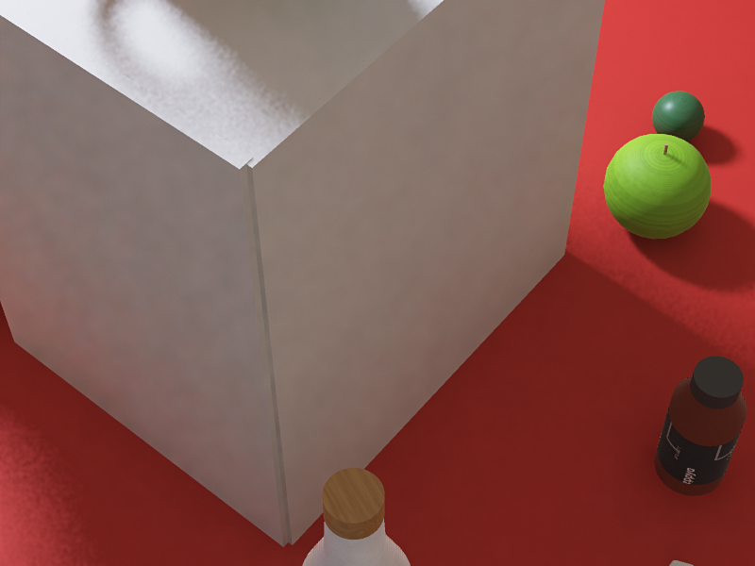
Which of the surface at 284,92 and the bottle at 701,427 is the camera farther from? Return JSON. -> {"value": "bottle at 701,427"}
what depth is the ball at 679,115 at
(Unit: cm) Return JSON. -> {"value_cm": 113.1}
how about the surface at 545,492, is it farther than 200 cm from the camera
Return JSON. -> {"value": false}
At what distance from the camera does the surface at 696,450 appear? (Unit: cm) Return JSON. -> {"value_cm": 93.3}
